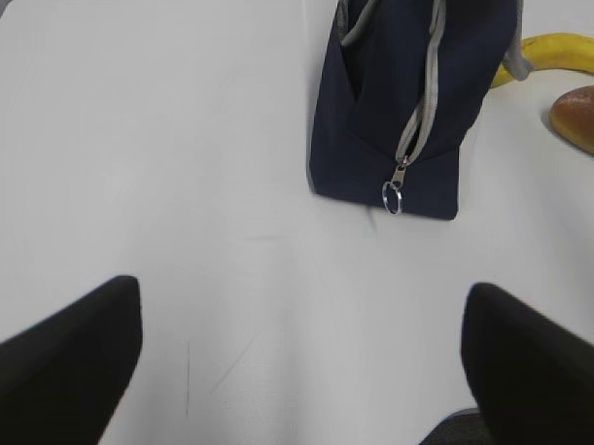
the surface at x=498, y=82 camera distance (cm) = 54.9
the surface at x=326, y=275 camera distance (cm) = 41.8
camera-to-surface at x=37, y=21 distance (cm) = 62.6
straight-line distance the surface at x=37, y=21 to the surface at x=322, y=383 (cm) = 58.8
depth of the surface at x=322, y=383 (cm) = 36.4
